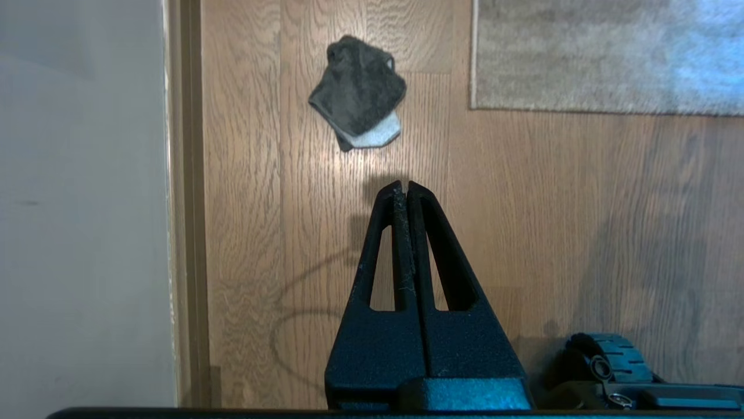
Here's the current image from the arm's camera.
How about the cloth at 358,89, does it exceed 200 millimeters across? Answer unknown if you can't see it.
No

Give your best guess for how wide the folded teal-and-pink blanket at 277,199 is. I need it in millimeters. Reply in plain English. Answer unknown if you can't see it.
unknown

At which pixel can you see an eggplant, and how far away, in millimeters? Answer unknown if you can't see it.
unknown

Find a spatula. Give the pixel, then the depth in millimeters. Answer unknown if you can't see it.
unknown

